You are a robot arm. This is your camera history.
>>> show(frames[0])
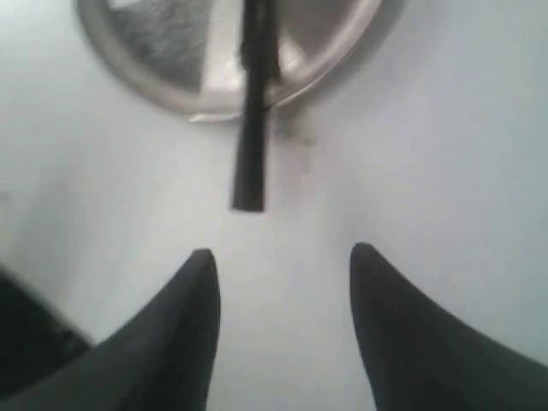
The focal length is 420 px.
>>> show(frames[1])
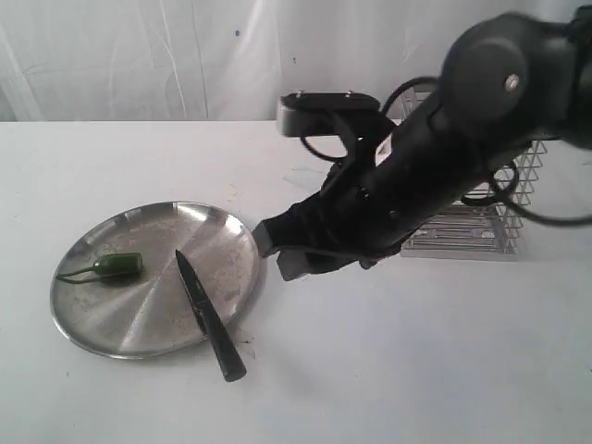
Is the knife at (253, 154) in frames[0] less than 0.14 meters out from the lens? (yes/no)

no

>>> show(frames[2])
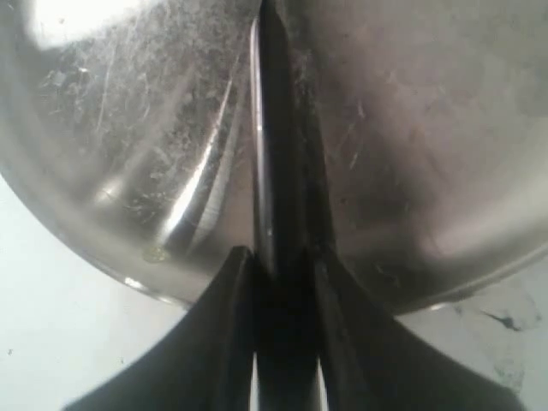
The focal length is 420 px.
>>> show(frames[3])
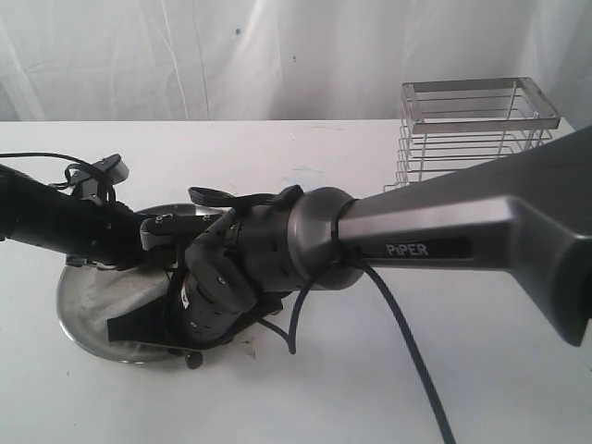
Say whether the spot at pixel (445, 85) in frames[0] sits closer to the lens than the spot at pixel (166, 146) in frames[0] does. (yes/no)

yes

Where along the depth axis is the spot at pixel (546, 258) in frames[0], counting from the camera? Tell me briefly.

Looks like 0.255 meters.

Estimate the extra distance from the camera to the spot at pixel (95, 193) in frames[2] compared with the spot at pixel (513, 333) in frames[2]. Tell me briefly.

The gap is 0.023 meters.

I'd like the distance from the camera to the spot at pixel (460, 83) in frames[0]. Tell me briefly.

0.284 meters or so.

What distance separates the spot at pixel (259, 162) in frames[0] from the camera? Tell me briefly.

Estimated at 0.270 meters.

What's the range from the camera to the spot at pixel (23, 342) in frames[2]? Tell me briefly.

It's roughly 0.185 meters from the lens.

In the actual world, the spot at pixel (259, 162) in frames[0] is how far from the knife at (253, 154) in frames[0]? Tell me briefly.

About 0.007 meters.

